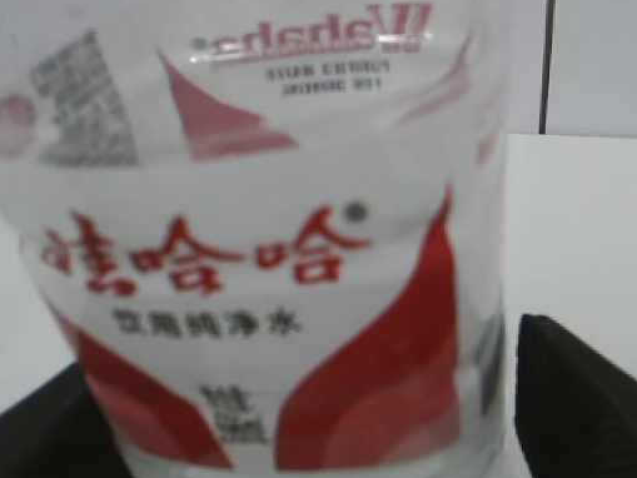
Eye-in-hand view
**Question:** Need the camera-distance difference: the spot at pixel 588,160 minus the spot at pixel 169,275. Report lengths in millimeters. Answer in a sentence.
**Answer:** Along the optical axis, the spot at pixel 588,160 is offset behind the spot at pixel 169,275 by 257 millimeters.

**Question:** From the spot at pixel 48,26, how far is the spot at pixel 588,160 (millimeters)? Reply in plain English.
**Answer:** Straight-line distance, the spot at pixel 48,26 to the spot at pixel 588,160: 363 millimeters.

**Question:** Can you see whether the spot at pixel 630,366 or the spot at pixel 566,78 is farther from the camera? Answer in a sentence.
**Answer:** Of the spot at pixel 630,366 and the spot at pixel 566,78, the more remote from the camera is the spot at pixel 566,78.

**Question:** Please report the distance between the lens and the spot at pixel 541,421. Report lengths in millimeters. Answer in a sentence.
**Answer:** In camera coordinates, the spot at pixel 541,421 has a depth of 107 millimeters.

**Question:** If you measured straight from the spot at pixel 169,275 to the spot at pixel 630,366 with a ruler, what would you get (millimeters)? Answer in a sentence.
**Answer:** The distance from the spot at pixel 169,275 to the spot at pixel 630,366 is 193 millimeters.

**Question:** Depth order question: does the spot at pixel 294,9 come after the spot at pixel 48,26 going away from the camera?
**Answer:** no

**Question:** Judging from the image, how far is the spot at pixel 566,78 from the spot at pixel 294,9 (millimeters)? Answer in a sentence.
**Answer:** The Euclidean distance from the spot at pixel 566,78 to the spot at pixel 294,9 measures 159 millimeters.

